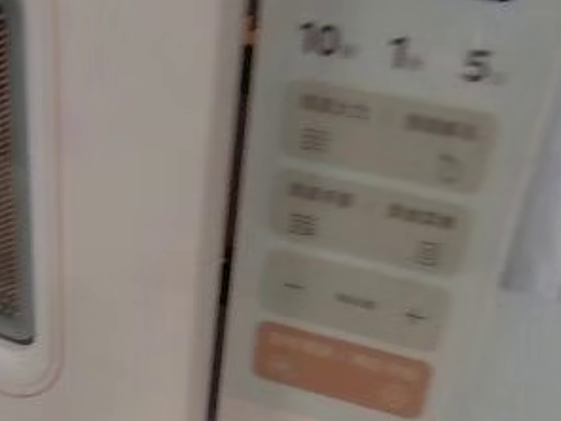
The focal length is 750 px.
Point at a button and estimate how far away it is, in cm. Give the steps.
Position in the image: (302, 359)
Opposite edges: (255, 349), (426, 393)
Span in pixels = √((426 − 255)² + (393 − 349)²) = 177 px
True span ≈ 5.8 cm
Depth = focal length × true span / span in pixels = 750 × 5.8 / 177 = 24.6 cm
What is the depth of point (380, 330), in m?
0.234
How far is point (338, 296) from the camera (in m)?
0.233
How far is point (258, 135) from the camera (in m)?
0.219
